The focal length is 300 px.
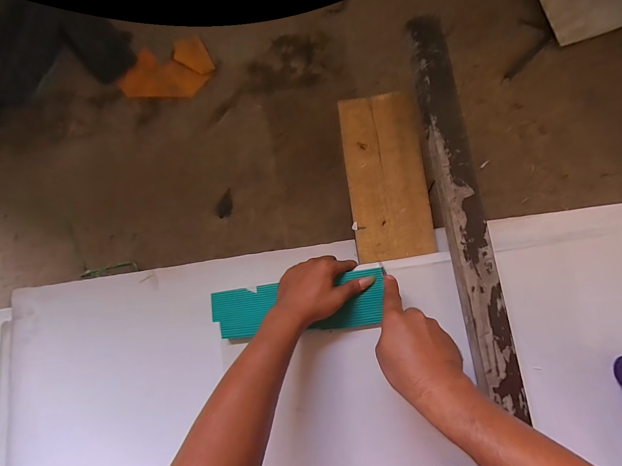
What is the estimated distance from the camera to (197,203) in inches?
25.22

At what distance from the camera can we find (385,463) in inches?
18.05

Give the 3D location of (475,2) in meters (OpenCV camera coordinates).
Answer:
(0.322, -0.452, 0.598)

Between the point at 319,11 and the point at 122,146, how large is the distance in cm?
51.8

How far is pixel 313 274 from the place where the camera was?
0.44 meters

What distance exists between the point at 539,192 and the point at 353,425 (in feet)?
1.71

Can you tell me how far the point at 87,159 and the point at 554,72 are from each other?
0.95 m

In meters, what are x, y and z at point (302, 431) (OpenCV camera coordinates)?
(-0.014, 0.311, 0.478)

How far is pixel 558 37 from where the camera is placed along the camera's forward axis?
0.57 meters

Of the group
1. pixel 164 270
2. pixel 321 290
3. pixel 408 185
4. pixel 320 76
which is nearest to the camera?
pixel 321 290

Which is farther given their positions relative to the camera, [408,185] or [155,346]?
[155,346]

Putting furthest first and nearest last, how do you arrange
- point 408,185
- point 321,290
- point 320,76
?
point 320,76, point 408,185, point 321,290

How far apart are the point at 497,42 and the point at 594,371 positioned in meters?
0.59

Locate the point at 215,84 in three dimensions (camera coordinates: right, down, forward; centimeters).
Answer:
(-20.9, -32.3, 66.4)

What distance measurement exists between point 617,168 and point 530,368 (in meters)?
0.39

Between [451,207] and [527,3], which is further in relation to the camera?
[527,3]

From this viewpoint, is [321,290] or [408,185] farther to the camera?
[408,185]

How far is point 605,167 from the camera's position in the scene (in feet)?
1.77

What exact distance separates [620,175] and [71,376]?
1.09 m

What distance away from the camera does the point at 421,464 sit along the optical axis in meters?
0.45

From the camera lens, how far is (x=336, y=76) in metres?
0.64

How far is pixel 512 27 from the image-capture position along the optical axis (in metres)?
0.59

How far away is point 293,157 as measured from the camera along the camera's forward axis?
2.038 feet
